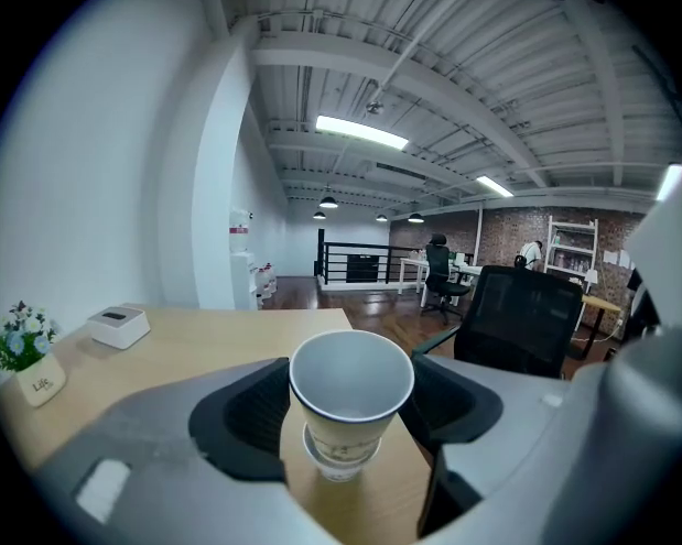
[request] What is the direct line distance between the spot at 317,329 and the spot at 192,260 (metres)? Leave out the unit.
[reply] 0.808
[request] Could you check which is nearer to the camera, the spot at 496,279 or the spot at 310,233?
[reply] spot at 496,279
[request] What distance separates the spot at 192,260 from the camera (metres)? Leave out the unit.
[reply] 0.727
